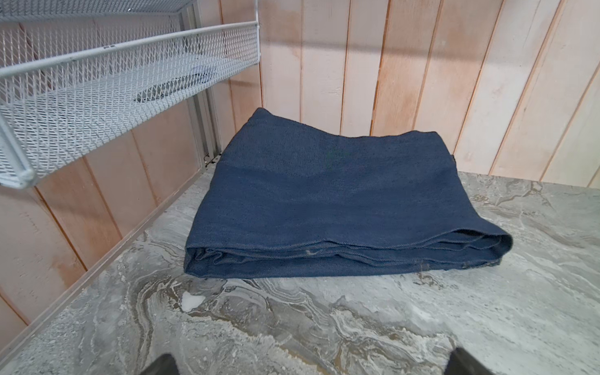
From the viewpoint of this photo, the point at (x=360, y=99) is 44 cm away.
From the viewpoint of this photo, the point at (x=75, y=107) is 16 cm away.
From the viewpoint of this photo, the point at (x=74, y=88) is 16 cm away.
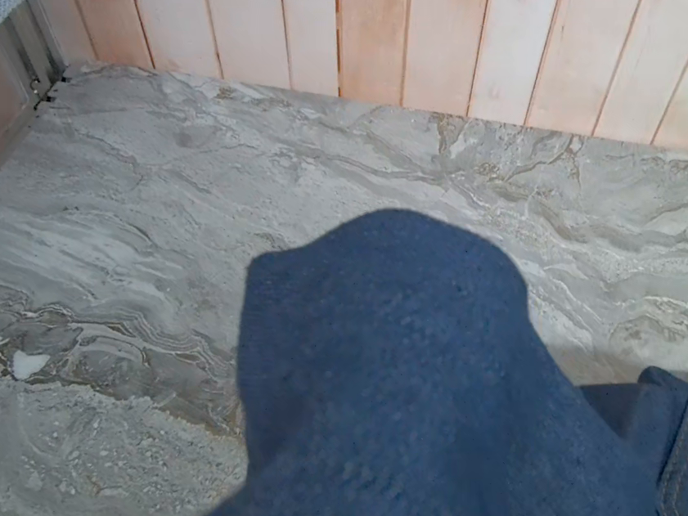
From the viewpoint of this photo, the point at (x=28, y=259) is 46 cm away.
From the viewpoint of this photo, the point at (x=166, y=461) is 36 cm away.
From the viewpoint of this photo, the point at (x=78, y=91) is 57 cm away.
